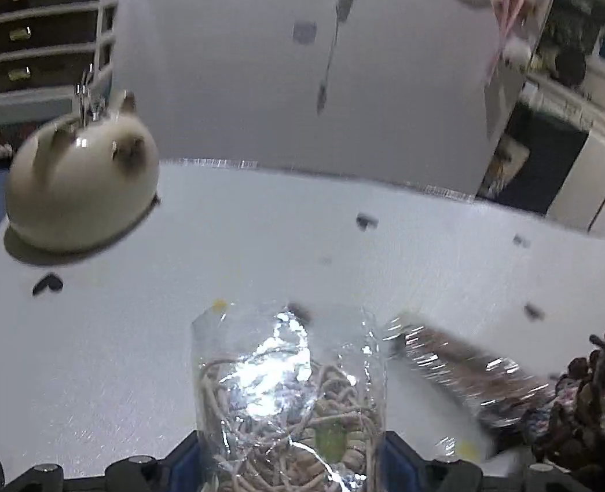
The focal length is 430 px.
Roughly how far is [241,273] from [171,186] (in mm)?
178

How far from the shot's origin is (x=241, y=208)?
1.604 feet

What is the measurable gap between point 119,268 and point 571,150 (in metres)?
1.572

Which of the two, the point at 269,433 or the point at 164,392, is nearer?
the point at 269,433

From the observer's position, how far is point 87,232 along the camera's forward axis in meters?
0.368

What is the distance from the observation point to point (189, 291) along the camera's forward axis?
0.363 meters

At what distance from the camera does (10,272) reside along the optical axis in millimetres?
338

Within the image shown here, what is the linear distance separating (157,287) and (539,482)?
33.7 cm

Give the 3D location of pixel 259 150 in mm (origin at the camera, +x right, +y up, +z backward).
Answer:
(-119, 270, -1196)

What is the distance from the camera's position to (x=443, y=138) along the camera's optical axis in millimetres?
1247

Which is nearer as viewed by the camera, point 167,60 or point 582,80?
point 167,60

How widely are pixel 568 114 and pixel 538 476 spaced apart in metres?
2.730

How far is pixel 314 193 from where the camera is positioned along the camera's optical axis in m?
0.553

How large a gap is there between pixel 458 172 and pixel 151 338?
4.006 feet

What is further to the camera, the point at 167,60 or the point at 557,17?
the point at 557,17

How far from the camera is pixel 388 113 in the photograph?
1.182 metres

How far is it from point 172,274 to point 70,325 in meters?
0.105

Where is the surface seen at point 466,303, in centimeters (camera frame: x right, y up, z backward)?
(17.4, -5.6, -43.3)

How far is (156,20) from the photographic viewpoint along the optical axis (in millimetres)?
943

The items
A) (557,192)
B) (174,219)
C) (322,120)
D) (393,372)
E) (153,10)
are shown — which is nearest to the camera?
(393,372)

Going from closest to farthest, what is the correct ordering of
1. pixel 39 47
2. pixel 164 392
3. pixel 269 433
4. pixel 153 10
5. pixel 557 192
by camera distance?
pixel 269 433
pixel 164 392
pixel 39 47
pixel 153 10
pixel 557 192

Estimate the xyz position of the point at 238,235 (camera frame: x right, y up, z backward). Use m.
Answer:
(-0.065, 0.012, -0.444)

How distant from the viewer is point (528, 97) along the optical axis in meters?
2.517
